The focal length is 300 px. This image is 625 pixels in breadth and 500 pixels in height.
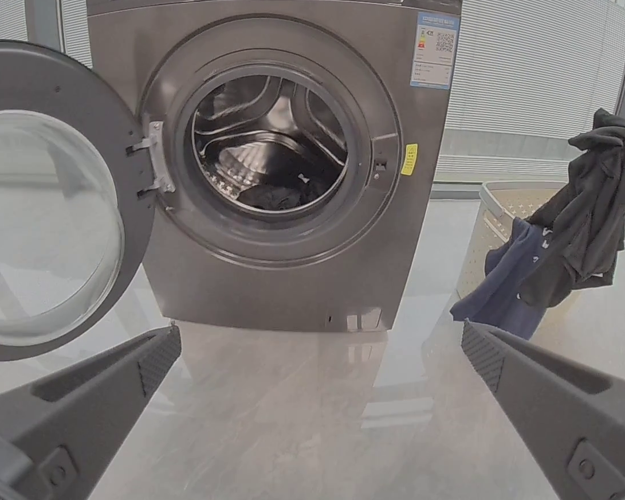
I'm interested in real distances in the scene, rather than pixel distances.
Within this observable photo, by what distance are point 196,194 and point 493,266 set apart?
0.643 meters

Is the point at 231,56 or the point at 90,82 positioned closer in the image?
the point at 90,82

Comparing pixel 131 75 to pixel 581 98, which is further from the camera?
pixel 581 98

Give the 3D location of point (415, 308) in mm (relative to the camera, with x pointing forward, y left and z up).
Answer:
(829, -288, -171)

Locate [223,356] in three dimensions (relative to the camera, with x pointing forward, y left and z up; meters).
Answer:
(0.699, 0.210, -0.259)

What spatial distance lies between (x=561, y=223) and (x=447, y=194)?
3.344ft

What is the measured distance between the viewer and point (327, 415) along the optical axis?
60.4 cm

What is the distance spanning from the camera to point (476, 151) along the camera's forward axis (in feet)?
4.147

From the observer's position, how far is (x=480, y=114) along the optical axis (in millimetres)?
1135

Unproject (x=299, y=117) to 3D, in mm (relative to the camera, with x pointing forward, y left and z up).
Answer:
(680, 34, 324)

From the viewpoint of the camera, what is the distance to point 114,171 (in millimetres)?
384

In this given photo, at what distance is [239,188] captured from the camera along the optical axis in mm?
673

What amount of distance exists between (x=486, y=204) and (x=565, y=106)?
114.0cm

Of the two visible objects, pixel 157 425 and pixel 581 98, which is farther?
pixel 581 98

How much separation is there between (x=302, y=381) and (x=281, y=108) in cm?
64.1

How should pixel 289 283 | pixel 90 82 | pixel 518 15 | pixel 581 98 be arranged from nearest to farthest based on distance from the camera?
pixel 90 82 → pixel 289 283 → pixel 518 15 → pixel 581 98

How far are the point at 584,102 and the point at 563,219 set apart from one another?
146.5 cm

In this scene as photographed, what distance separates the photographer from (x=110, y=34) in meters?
0.321

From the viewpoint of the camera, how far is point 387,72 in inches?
14.43

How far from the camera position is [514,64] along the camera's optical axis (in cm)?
97.3

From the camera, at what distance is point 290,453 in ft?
1.775

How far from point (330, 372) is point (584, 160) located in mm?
635

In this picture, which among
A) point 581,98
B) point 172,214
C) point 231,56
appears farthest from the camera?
point 581,98
